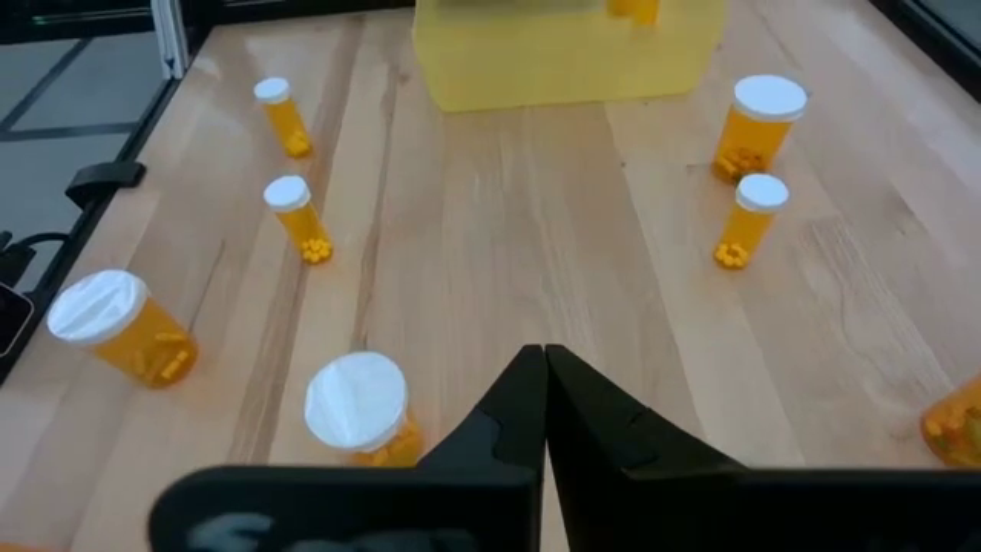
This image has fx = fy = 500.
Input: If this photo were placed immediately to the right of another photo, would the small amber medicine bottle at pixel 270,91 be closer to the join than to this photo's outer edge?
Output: yes
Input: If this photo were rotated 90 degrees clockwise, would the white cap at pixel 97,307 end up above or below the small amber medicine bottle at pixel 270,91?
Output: above
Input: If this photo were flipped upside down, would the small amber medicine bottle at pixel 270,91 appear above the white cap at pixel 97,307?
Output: no
